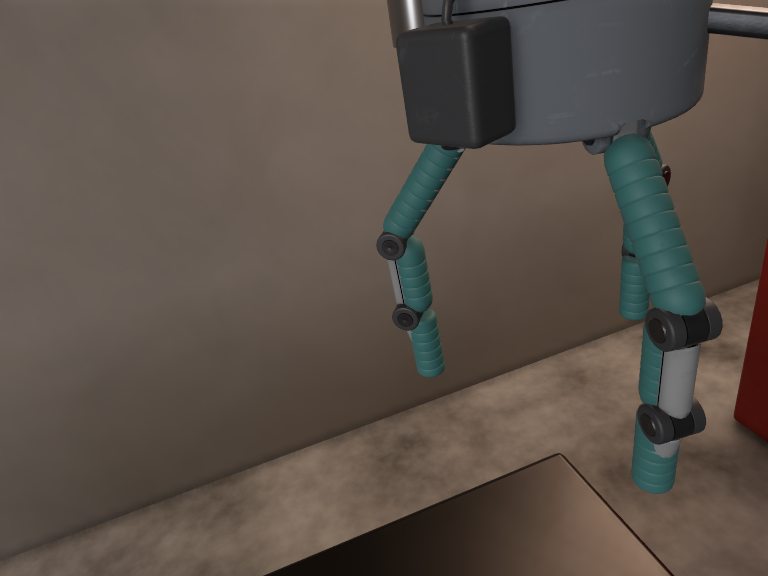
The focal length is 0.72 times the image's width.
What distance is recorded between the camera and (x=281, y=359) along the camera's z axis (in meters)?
1.497

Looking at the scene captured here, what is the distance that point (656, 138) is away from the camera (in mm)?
1615

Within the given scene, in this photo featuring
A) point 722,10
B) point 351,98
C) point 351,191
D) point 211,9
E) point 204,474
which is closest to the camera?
point 722,10

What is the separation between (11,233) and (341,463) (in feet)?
3.225

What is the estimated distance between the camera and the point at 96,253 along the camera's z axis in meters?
1.226

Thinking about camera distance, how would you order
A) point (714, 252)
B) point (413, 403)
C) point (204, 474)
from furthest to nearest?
point (714, 252), point (413, 403), point (204, 474)

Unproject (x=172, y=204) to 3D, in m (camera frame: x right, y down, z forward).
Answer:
(-0.468, -0.185, 1.237)

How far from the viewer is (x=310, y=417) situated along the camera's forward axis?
63.38 inches

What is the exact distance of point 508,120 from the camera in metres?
0.180

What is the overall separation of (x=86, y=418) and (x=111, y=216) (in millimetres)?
527

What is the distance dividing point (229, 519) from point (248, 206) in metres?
0.818

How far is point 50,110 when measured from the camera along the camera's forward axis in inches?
42.83

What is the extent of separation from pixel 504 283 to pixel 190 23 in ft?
3.438

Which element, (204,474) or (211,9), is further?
(204,474)

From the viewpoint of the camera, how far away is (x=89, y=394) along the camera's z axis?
135.5 cm

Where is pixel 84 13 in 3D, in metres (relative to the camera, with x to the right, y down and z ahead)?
(-0.559, -0.512, 1.043)

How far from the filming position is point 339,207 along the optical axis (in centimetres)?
137.3

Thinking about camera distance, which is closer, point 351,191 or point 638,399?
point 351,191

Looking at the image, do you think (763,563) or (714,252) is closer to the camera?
(763,563)

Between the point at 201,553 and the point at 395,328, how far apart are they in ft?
2.476

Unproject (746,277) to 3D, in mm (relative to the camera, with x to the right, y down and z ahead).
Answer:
(1305, -38, 2011)

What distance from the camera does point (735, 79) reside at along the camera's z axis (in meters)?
1.623

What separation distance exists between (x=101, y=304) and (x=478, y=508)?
1064 millimetres
